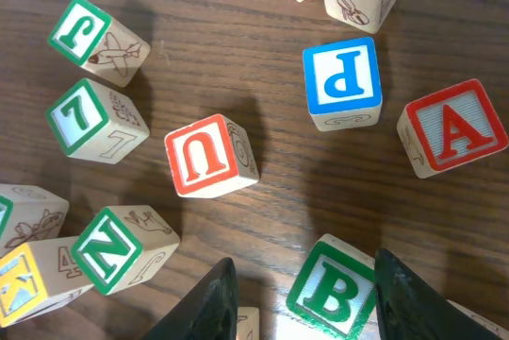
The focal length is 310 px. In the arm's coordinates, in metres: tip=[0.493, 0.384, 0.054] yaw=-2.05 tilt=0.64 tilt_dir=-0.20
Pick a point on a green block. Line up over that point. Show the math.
Green block: pixel (332, 294)
Going straight down, the gripper lands at: (309, 269)
Offset right in the picture ~ 0.008 m
Offset up in the picture ~ -0.009 m
Picture right, in the arm's axes = (cos(yaw), sin(yaw)) = (cos(-2.05), sin(-2.05)) = (-0.461, -0.887)
Picture up, in the arm's axes = (-sin(yaw), cos(yaw)) = (0.887, -0.461)
Move = offset right * picture right + offset up * picture up = 0.008 * (-0.461, -0.887) + (-0.009) * (0.887, -0.461) = (-0.012, -0.003) m
Goal = tip + move = (0.493, 0.384) + (-0.012, -0.003) = (0.481, 0.381) m
Distance to move = sqrt((-0.012)**2 + (-0.003)**2) = 0.012 m
Already lined up (within 0.02 m)? 0.012 < 0.02, so yes
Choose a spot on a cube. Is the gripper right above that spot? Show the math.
Cube: pixel (344, 97)
Going straight down, the gripper lands at: (309, 269)
Offset right in the picture ~ 0.015 m
Offset up in the picture ~ 0.067 m
Picture right, in the arm's axes = (cos(yaw), sin(yaw)) = (cos(-2.05), sin(-2.05)) = (-0.461, -0.887)
Picture up, in the arm's axes = (-sin(yaw), cos(yaw)) = (0.887, -0.461)
Move = offset right * picture right + offset up * picture up = 0.015 * (-0.461, -0.887) + 0.067 * (0.887, -0.461) = (0.053, -0.044) m
Goal = tip + move = (0.493, 0.384) + (0.053, -0.044) = (0.546, 0.340) m
Distance to move = sqrt(0.053**2 + (-0.044)**2) = 0.069 m
Lined up (within 0.02 m)? 0.069 >= 0.02, so no
